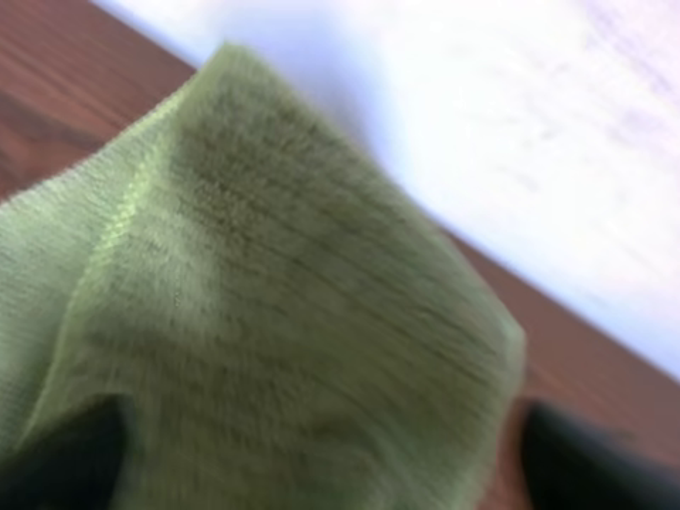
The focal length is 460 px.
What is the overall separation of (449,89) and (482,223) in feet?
0.362

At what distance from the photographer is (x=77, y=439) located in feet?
0.252

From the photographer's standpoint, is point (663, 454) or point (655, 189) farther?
point (663, 454)

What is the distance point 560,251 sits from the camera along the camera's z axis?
35.7cm

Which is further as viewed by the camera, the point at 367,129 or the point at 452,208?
the point at 452,208

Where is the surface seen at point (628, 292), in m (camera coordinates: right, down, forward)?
(0.225, 0.029, 0.369)

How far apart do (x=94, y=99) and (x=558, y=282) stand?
0.354 metres

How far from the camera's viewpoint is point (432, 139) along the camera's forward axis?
0.306 meters

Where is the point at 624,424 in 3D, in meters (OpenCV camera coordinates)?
(0.223, 0.133, 0.370)

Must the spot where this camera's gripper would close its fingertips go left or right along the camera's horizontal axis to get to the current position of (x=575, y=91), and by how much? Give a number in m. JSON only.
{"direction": "right", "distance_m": 0.132}

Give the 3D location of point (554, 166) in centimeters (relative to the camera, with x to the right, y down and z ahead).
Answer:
(13.5, -5.6, 29.7)

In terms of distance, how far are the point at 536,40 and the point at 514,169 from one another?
9.1 cm

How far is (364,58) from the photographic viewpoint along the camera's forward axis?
273 mm

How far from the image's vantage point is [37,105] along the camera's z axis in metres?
0.223

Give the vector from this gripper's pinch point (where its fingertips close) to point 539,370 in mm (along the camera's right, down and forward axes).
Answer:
(150, 50, 245)

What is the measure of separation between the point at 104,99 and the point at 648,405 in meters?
0.461

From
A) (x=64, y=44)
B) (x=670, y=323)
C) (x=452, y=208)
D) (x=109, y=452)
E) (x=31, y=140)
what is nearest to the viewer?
(x=109, y=452)

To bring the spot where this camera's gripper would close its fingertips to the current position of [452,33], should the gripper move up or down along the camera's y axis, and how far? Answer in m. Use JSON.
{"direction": "up", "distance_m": 0.152}

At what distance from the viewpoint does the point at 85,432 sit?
0.261 ft

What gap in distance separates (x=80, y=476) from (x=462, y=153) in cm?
28.4

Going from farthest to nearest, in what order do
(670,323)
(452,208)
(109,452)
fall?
(670,323), (452,208), (109,452)

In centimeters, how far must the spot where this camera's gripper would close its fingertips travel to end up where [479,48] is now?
22.6

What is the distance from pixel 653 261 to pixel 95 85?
0.379 metres

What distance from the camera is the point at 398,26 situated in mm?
252

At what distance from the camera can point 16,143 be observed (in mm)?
213

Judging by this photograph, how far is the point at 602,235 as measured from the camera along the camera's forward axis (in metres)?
0.331

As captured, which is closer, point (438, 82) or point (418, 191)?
point (438, 82)
